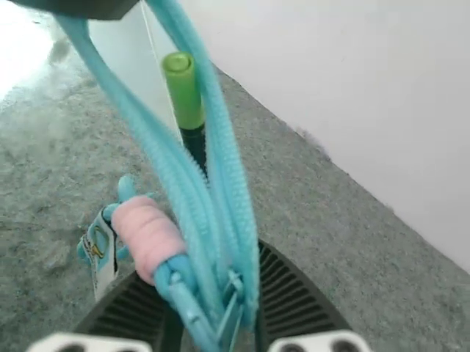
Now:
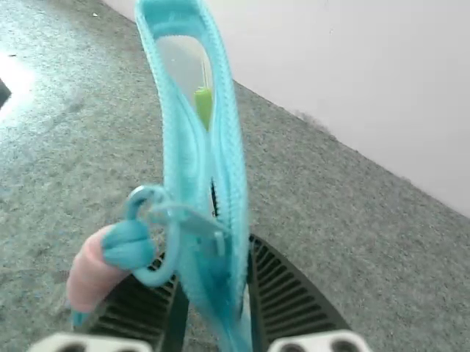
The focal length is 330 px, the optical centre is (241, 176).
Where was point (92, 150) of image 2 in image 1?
[102, 125]
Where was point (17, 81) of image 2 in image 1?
[37, 47]
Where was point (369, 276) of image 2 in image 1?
[346, 287]
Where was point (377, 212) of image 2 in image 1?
[360, 231]
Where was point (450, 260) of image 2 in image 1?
[421, 287]
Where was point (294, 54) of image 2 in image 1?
[302, 77]
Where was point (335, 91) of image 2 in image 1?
[335, 118]
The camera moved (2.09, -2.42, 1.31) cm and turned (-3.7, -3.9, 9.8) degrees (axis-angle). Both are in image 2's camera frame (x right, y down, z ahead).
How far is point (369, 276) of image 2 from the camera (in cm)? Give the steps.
Match in image 1: (346, 287)
Lens distortion: small
With the camera's turn undone = (346, 287) rotated by (3.7, 3.9, -9.8) degrees = (385, 245)
Shift in y = 245 − 276 = -31 px
Pixels from centre = 245 − 176 = 69 px
Depth = (focal length × move down − pixels from centre × move ahead) / shift = (330 × (-2.42) − 69 × 1.31) / (-31) = (-798.6 − 90.39) / (-31) = -888.99 / (-31) = 28.7 cm
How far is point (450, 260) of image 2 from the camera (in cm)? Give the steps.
Match in image 1: (421, 287)
Lens distortion: small
With the camera's turn undone = (421, 287) rotated by (3.7, 3.9, -9.8) degrees = (463, 233)
Shift in y = 233 − 260 = -27 px
Pixels from centre = 233 − 176 = 57 px
Depth = (focal length × move down − pixels from centre × move ahead) / shift = (330 × (-2.42) − 57 × 1.31) / (-27) = (-798.6 − 74.67) / (-27) = -873.27 / (-27) = 32.3 cm
